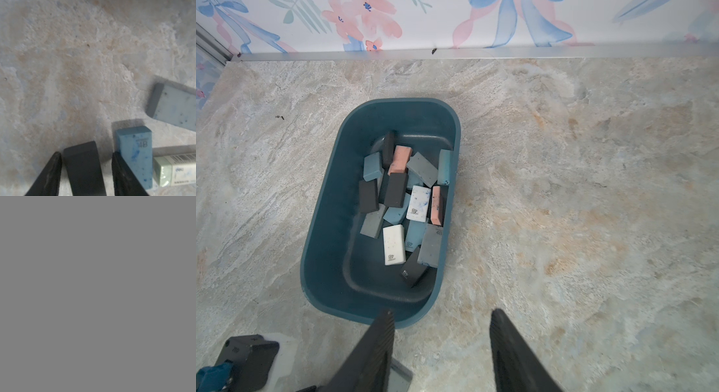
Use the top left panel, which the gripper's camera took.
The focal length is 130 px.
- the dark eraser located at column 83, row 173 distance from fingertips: 10 mm
